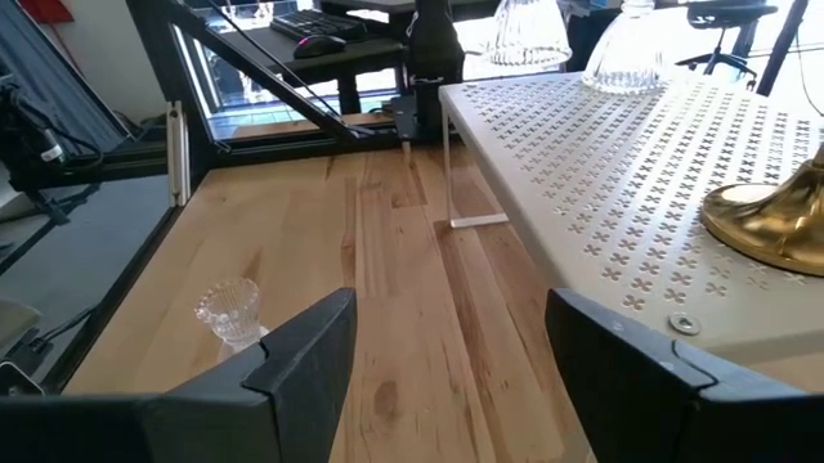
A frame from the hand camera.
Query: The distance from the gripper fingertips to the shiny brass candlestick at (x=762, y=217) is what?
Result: About 5.9 inches from the shiny brass candlestick at (x=762, y=217).
